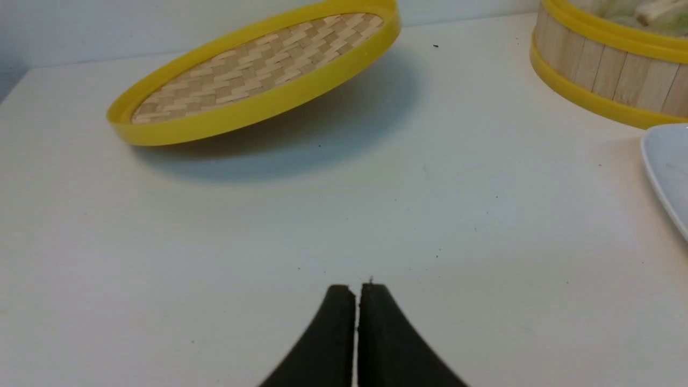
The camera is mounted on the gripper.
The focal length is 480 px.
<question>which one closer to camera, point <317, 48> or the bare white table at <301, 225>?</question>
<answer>The bare white table at <301, 225>.</answer>
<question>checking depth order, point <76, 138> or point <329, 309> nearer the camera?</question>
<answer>Point <329, 309>.</answer>
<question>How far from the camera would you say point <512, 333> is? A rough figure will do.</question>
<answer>Approx. 26 cm.</answer>
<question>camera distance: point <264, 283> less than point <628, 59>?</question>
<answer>Yes.</answer>
